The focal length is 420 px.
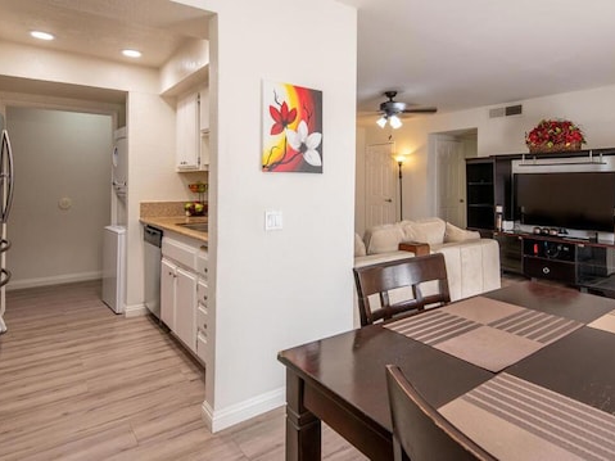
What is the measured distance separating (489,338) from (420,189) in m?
6.21

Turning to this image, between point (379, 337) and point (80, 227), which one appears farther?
point (80, 227)

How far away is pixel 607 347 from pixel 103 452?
2143mm

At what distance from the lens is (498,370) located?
3.60ft

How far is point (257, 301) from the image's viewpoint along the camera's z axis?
90.7 inches

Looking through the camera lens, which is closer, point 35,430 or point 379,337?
point 379,337

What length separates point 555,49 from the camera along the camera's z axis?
355cm

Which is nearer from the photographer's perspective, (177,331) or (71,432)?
(71,432)

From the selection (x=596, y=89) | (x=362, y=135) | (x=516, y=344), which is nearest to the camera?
(x=516, y=344)

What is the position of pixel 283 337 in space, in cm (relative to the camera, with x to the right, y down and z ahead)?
(-14, 61, 241)

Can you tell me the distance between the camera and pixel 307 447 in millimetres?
1172

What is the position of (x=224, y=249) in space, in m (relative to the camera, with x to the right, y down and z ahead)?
(-0.43, 0.10, 2.18)

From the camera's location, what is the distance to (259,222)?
2281mm

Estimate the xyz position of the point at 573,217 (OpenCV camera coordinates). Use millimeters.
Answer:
(3263, -158, 5028)

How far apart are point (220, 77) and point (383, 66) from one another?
8.24ft

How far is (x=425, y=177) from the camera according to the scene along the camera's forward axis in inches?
283

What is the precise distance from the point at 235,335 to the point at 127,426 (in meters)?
0.73

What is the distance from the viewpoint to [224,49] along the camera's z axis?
6.93 ft

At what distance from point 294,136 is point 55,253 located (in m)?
4.49

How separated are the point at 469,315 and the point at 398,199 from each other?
6318 mm

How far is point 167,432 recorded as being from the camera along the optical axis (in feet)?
7.18

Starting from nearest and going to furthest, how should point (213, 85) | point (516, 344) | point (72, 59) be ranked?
point (516, 344) < point (213, 85) < point (72, 59)

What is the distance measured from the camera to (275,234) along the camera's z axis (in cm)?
234
